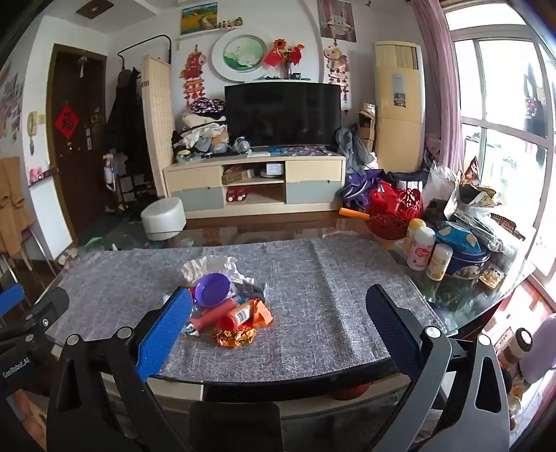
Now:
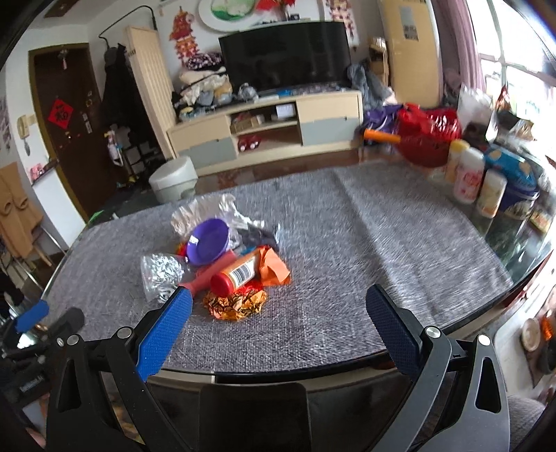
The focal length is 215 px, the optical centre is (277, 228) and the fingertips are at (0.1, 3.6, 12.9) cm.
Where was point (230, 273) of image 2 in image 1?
[235, 315]
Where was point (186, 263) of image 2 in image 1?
[194, 304]
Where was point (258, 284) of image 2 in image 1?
[250, 324]
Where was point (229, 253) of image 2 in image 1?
[230, 301]
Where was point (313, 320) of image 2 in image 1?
[288, 350]
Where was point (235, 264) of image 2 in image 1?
[237, 309]
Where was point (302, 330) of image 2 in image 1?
[280, 356]
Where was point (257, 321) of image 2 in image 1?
[249, 349]
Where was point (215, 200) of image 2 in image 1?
[221, 260]
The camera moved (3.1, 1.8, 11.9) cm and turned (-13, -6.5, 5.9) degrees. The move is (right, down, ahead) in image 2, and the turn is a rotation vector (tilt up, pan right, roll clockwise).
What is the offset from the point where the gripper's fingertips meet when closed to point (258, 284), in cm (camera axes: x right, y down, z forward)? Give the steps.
Match in image 1: (250, 324)
Lens distortion: small
Corrected for the turn = (250, 324) rotated by (13, 6.5, -5.9) degrees = (282, 271)
Parallax in x = 282 − 258 = 24 px
Pixels from centre = 282 − 277 = 5 px
Depth = (focal length × move right − pixels from centre × move ahead) / parallax = (215 × 3.1 − 5 × 11.9) / 24 = (666.5 − 59.5) / 24 = 607 / 24 = 25.3 cm
Right of the camera ≈ -2.3 cm
Down from the camera ≈ 6.7 cm
From the fingertips = (right, down, depth) − fingertips = (-2.3, 6.7, 25.3) − (0.1, 3.6, 12.9) = (-2.4, 3.1, 12.4) cm
Would the fingertips close on that exact spot? no
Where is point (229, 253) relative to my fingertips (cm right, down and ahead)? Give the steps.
Match in image 1: (230, 301)
Lens distortion: too large to triangulate
Estimated depth ≈ 27.9 cm
Right of the camera = (x − centre x) × depth / focal length = (229 − 277) × 27.9 / 215 = -6.2 cm
Down from the camera = (y − centre y) × depth / focal length = (253 − 228) × 27.9 / 215 = 3.2 cm
From the fingertips = (right, down, depth) − fingertips = (-6.2, 3.2, 27.9) − (0.1, 3.6, 12.9) = (-6.3, -0.4, 15.0) cm
Would the fingertips close on that exact spot? no
